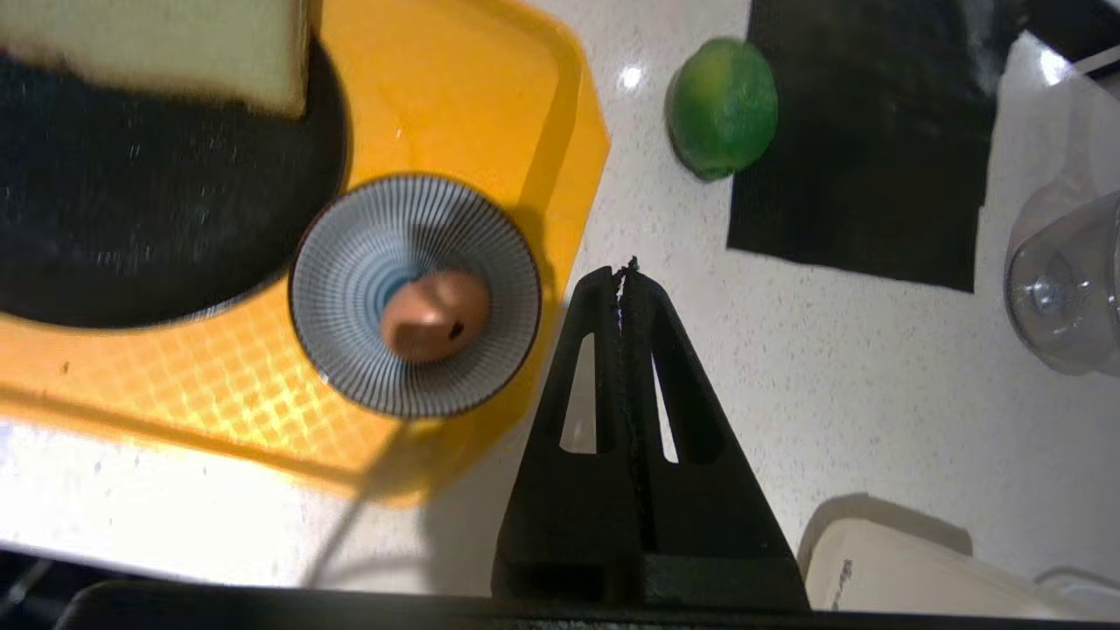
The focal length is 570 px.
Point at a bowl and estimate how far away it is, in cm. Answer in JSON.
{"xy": [350, 220], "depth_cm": 26.9}
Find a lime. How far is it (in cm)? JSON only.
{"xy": [724, 108], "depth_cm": 33.8}
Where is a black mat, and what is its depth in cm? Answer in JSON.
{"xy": [876, 131], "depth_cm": 44.7}
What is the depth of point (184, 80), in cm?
26.9
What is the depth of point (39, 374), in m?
0.265
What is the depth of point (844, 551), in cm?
36.2
